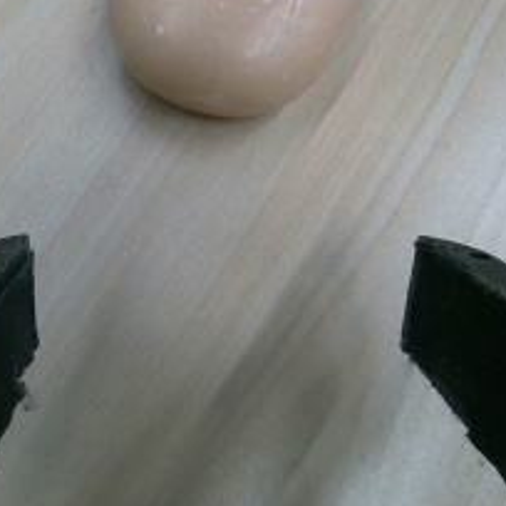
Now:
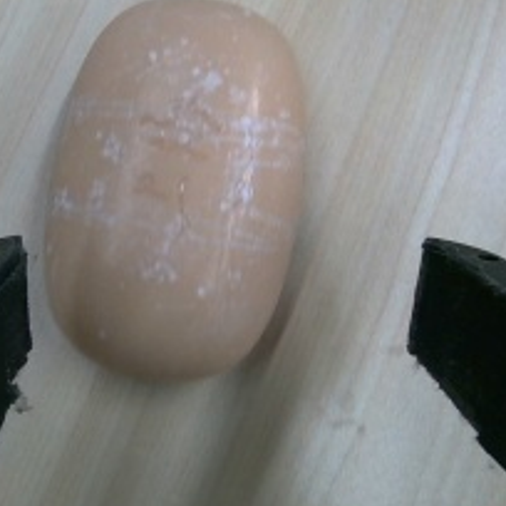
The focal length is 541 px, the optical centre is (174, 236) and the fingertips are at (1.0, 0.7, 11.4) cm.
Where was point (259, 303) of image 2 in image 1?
[318, 30]
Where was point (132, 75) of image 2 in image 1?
out of view
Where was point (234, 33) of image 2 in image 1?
out of view
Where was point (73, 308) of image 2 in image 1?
[136, 3]
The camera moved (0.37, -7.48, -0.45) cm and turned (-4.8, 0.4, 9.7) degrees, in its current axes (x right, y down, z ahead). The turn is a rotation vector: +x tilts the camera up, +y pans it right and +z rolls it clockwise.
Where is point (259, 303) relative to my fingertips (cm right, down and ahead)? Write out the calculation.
In image 1: (318, 30)
Lens distortion: small
With the camera's turn undone = (318, 30) rotated by (4.8, -0.4, -9.7) degrees = (277, -45)
Shift in y = -45 - 303 = -348 px
Pixels from centre = -45 - 236 = -281 px
Depth = (focal length · move down - pixels from centre · move ahead) / shift = (541 · (-7.48) - (-281) · (-0.45)) / (-348) = (-4046.68 - 126.45) / (-348) = -4173.13 / (-348) = 12.0 cm
Right of the camera = (x - centre x) · depth / focal length = (259 - 174) · 12.0 / 541 = 1.9 cm
Down from the camera = (y - centre y) · depth / focal length = (303 - 236) · 12.0 / 541 = 1.5 cm
Offset = (right, down, depth) - fingertips = (1.9, 1.5, 12.0) - (1.0, 0.7, 11.4) = (0.9, 0.8, 0.6) cm
Would the fingertips close on that exact spot? yes
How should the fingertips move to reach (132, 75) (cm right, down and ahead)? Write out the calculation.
In image 1: out of view, so can't triangulate
Depth by eye ≈ 12.1 cm
Right of the camera = (x - centre x) · depth / focal length = (132 - 174) · 12.1 / 541 = -0.9 cm
Down from the camera = (y - centre y) · depth / focal length = (75 - 236) · 12.1 / 541 = -3.6 cm
Offset = (right, down, depth) - fingertips = (-0.9, -3.6, 12.1) - (1.0, 0.7, 11.4) = (-1.9, -4.3, 0.7) cm
Would the fingertips close on that exact spot? no
